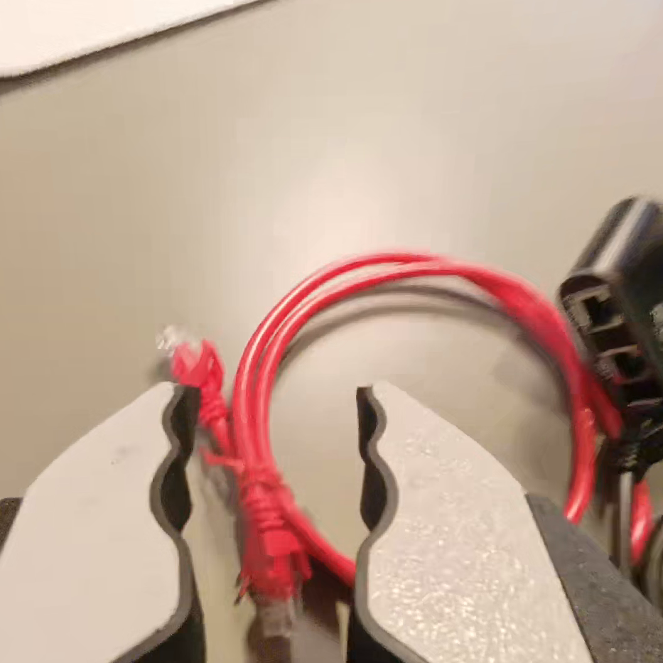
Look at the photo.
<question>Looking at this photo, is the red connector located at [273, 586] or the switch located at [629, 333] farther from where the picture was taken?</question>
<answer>the switch</answer>
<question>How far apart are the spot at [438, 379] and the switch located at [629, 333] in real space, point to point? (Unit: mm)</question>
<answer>~63 millimeters</answer>
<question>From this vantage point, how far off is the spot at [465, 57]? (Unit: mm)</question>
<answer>~375 millimeters</answer>
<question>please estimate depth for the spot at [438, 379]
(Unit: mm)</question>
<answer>~222 millimeters</answer>
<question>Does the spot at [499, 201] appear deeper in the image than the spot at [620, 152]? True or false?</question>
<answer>false</answer>
